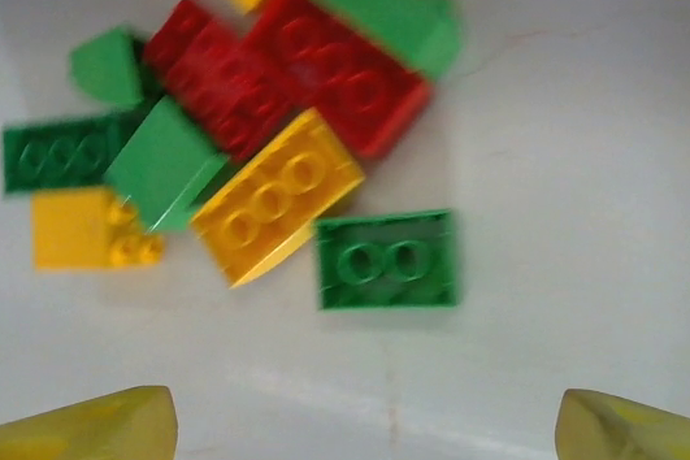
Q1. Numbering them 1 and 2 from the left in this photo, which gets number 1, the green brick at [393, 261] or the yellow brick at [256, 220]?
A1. the yellow brick

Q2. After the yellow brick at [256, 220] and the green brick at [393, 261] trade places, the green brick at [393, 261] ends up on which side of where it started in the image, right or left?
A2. left

